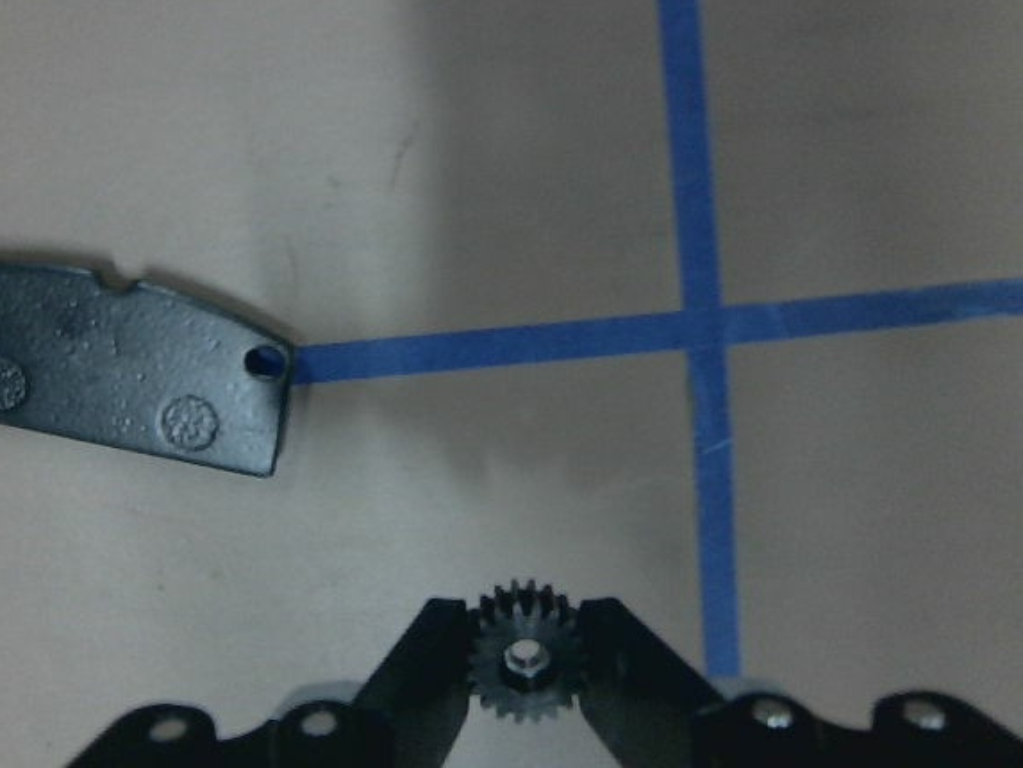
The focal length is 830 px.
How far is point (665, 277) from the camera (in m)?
0.21
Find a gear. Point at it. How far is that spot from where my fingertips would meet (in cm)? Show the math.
Where the fingertips would meet: at (520, 639), depth ≈ 16.0 cm
Gear: at (525, 665), depth ≈ 13.6 cm
Forward = object depth - fingertip depth = 13.6 - 16.0 = -2.4 cm
Right of the fingertips ≈ -0.1 cm
Down from the fingertips ≈ -0.4 cm
Distance = √(forward² + right² + down²) = √((-2.4)² + (-0.1)² + (-0.4)²) = 2.4 cm
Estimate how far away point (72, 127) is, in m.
0.20
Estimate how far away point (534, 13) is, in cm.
19.4
